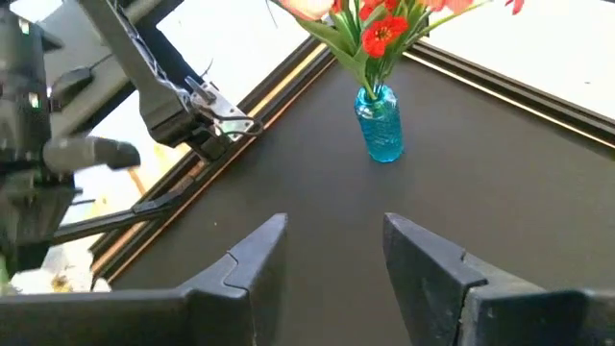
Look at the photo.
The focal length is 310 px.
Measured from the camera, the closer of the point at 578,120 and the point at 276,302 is the point at 276,302.
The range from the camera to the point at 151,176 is 622 millimetres.
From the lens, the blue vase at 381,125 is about 402 millimetres away.
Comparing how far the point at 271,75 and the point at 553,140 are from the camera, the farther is the point at 271,75.
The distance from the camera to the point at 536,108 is 440 millimetres.
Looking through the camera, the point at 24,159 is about 226 millimetres away.
